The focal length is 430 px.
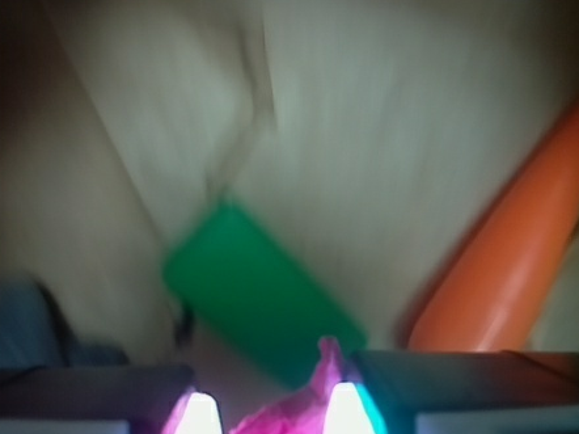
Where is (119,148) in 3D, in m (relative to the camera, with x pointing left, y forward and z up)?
(0.052, 0.130, 0.021)

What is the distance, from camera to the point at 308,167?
137 millimetres

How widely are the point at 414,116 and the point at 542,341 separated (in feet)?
0.303

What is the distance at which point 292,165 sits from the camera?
0.136 metres

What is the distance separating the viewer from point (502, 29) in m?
0.135

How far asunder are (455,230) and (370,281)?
1.27 inches

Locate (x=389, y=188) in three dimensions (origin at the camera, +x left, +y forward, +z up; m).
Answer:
(-0.032, 0.140, 0.009)

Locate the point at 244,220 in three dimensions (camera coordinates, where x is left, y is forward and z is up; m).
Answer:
(0.014, 0.136, -0.001)

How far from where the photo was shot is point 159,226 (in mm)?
135

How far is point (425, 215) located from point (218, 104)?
0.074 meters

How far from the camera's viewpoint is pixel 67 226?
13.2 centimetres

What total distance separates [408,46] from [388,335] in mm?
92

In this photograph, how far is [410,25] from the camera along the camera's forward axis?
13.1 centimetres

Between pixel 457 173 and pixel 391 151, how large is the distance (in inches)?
0.91

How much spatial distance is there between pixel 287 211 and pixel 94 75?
0.072 metres

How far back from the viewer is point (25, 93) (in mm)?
125

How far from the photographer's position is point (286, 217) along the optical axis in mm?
139

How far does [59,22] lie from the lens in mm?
124
